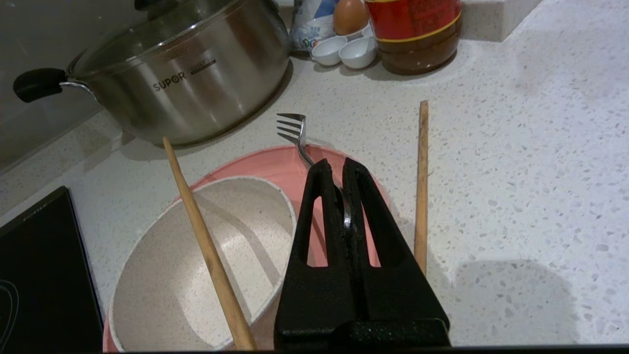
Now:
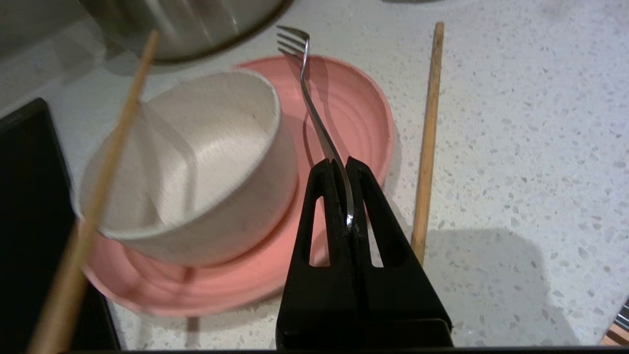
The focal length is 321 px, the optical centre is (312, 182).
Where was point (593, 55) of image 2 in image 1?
[566, 132]
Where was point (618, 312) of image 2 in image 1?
out of view
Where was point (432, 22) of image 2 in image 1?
[417, 100]
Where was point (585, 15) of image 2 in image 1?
[555, 91]
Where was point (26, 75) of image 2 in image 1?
[51, 164]
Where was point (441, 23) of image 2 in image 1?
[425, 102]
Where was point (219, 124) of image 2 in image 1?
[226, 218]
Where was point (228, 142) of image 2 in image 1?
[235, 234]
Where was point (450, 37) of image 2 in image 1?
[435, 114]
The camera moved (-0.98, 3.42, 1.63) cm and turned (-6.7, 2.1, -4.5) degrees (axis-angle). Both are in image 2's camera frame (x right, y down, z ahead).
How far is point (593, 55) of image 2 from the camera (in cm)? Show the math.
Match in image 1: (566, 132)
Lens distortion: small
With the camera's turn undone = (566, 132) rotated by (6.7, -2.1, 4.5) degrees = (557, 114)
Disparity in y = 114 - 55 = 59 px
Pixels from centre = 114 - 182 = -68 px
Depth = (focal length · move down - pixels from centre · move ahead) / disparity = (321 · 3.42 - (-68) · 1.63) / 59 = (1097.82 - (-110.84)) / 59 = 1208.66 / 59 = 20.5 cm
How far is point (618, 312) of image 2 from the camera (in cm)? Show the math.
Match in image 1: out of view, so can't triangulate
Estimated depth ≈ 12.1 cm
